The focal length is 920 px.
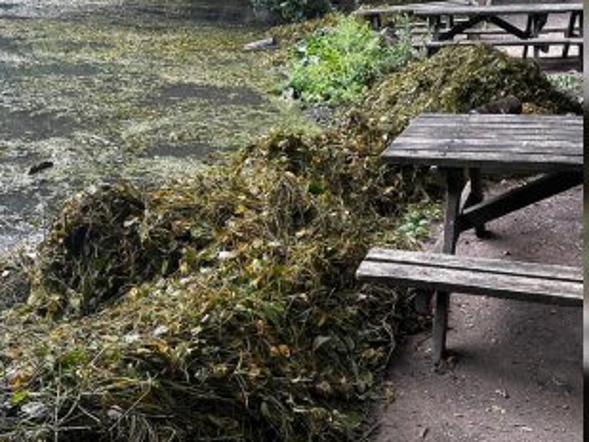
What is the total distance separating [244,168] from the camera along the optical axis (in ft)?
21.3

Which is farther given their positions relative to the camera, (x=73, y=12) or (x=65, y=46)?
(x=73, y=12)

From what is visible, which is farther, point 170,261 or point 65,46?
point 65,46

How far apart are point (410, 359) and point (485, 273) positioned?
659mm

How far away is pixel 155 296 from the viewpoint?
441 centimetres

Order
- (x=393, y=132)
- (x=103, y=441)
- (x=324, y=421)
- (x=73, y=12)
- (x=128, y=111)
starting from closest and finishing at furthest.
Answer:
(x=103, y=441) < (x=324, y=421) < (x=393, y=132) < (x=128, y=111) < (x=73, y=12)

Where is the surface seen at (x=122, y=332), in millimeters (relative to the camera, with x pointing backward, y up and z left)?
(-3956, -479, 738)

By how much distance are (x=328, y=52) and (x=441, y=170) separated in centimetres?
799

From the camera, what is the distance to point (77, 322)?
14.3 ft

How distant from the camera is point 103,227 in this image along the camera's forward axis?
5.20 metres

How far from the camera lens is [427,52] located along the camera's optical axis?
11.5m

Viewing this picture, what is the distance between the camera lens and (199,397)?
3569 mm

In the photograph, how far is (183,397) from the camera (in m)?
3.56

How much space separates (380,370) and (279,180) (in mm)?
1917

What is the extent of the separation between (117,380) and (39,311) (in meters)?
1.71

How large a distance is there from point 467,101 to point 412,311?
351cm

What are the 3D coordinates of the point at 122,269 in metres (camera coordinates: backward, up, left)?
(-5.10, -0.27, 0.95)

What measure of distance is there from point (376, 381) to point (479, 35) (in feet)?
30.5

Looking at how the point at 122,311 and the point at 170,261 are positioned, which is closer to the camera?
the point at 122,311

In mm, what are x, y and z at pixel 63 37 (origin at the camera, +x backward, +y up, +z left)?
(-15909, 3203, 4017)

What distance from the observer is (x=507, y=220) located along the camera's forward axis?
609 cm

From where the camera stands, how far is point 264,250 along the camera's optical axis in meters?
4.95

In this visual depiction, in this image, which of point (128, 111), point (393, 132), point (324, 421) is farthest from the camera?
point (128, 111)
